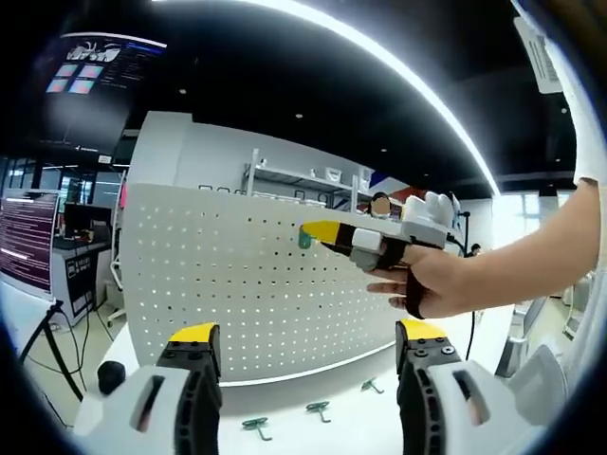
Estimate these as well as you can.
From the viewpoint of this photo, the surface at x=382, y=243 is 8.5 inches away.
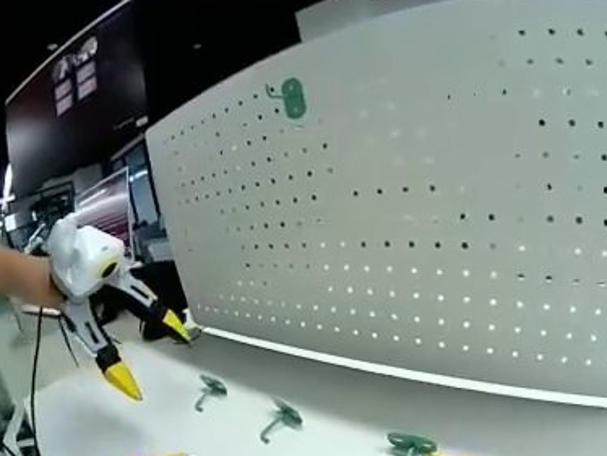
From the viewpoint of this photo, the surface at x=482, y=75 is 9.2 inches away.
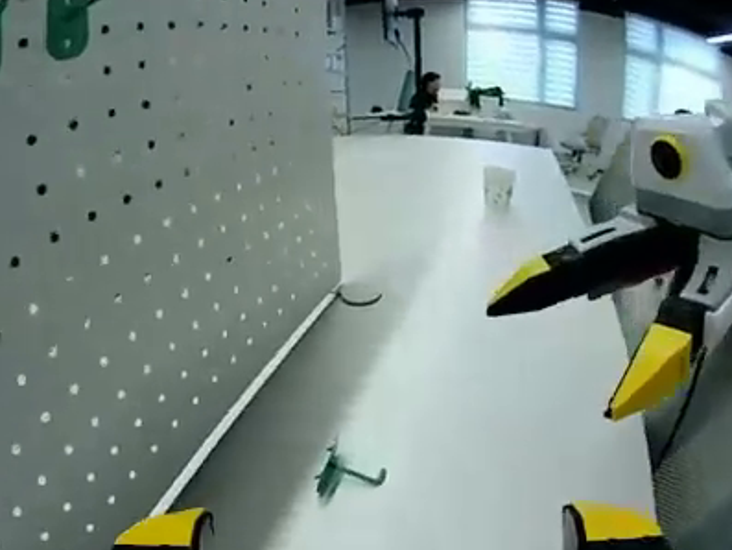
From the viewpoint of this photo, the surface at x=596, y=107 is 180.3 inches away.
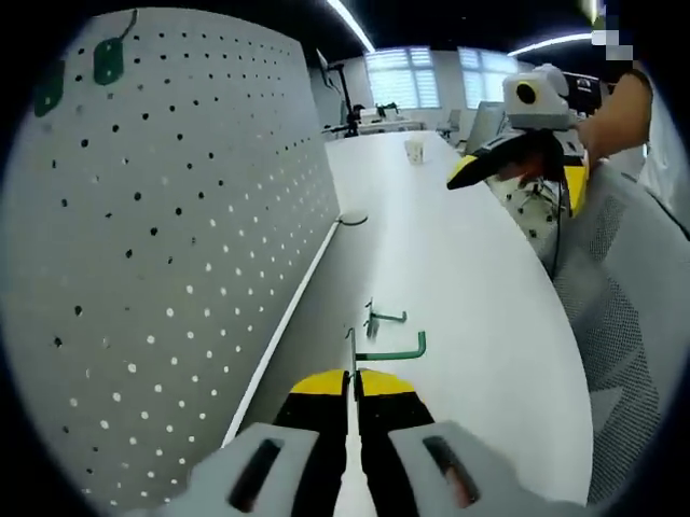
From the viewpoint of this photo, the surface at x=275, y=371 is 8.5 inches away.
